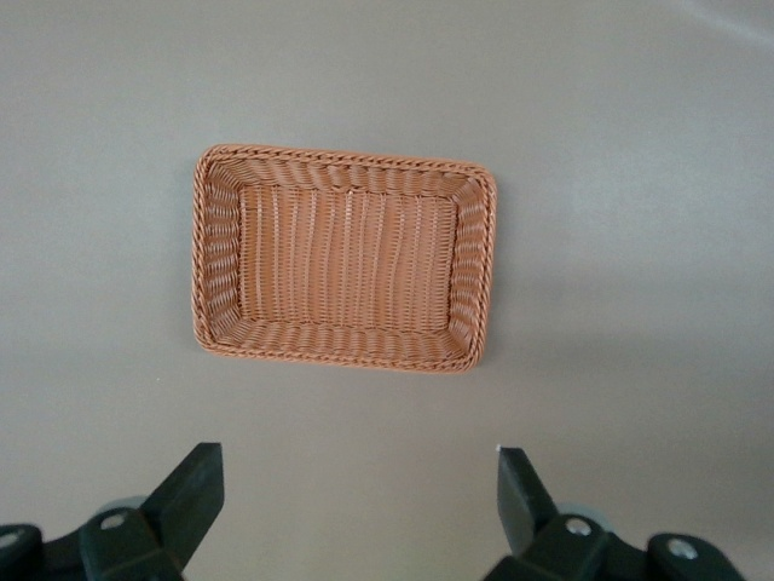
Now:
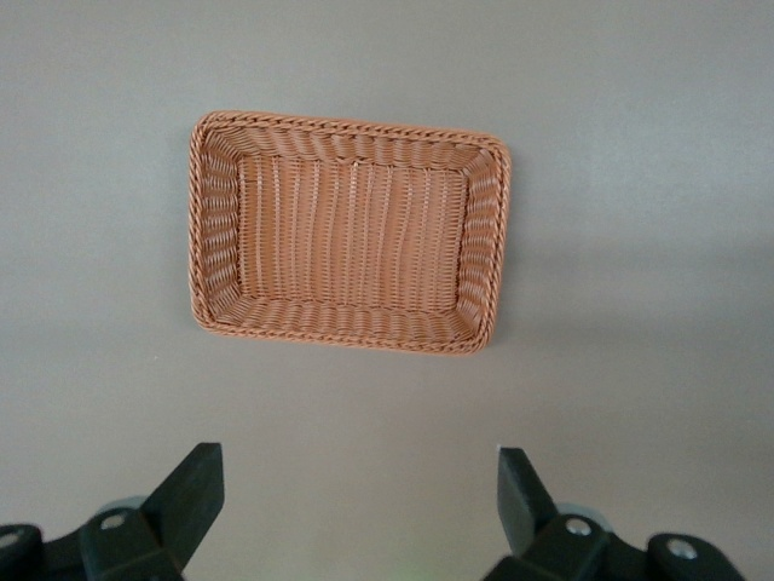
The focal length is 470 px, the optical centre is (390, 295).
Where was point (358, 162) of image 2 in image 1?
[353, 191]
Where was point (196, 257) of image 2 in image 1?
[199, 281]
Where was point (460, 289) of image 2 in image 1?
[451, 310]
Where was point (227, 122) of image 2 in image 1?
[230, 155]
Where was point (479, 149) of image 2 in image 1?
[466, 177]
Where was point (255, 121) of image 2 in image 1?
[256, 153]
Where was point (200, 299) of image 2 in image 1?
[202, 321]
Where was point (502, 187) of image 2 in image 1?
[489, 212]
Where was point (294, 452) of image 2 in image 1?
[292, 470]
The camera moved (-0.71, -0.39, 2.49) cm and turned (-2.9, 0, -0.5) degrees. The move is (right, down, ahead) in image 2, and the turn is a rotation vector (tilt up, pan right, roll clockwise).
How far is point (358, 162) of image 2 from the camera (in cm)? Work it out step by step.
In image 1: (353, 191)
Lens distortion: small
Corrected for the turn = (353, 191) rotated by (2.9, 0, 0.5) degrees = (354, 165)
Disparity in x = 354 - 358 = -4 px, too small to triangulate
Depth by eye ~ 54.9 cm
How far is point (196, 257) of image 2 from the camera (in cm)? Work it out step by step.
In image 1: (199, 281)
Lens distortion: small
Corrected for the turn = (199, 281) rotated by (2.9, 0, 0.5) degrees = (199, 255)
Disparity in x = 199 - 196 = 3 px, too small to triangulate
Depth by eye ~ 51.7 cm
